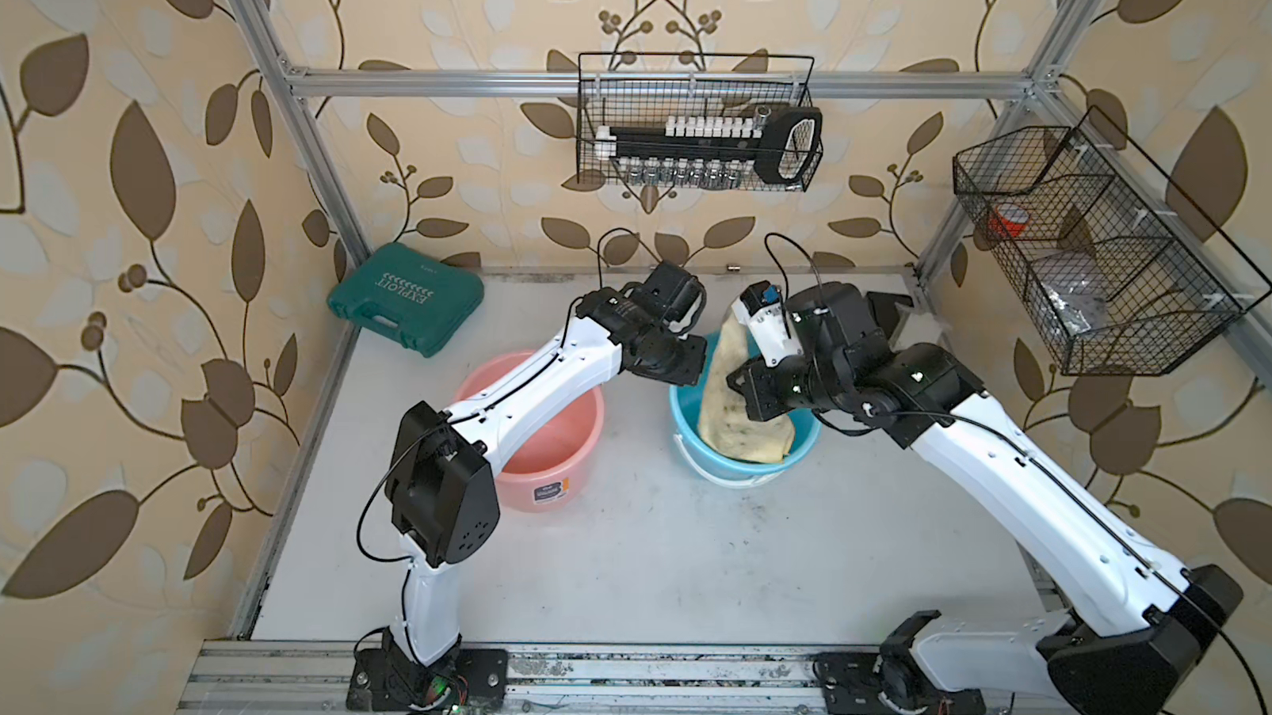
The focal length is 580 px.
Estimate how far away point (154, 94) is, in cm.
70.1
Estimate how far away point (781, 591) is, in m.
0.823
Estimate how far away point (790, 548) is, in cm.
87.8
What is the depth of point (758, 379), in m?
0.636
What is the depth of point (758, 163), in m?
0.868
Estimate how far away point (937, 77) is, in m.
0.947
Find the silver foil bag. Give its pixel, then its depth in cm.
(1073, 283), 74.6 cm
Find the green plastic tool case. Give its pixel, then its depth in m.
(421, 298), 1.109 m
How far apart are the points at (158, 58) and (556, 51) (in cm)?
51.3
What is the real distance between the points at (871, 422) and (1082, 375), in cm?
59.9
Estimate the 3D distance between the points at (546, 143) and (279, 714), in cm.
91.3
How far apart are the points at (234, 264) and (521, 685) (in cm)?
70.1
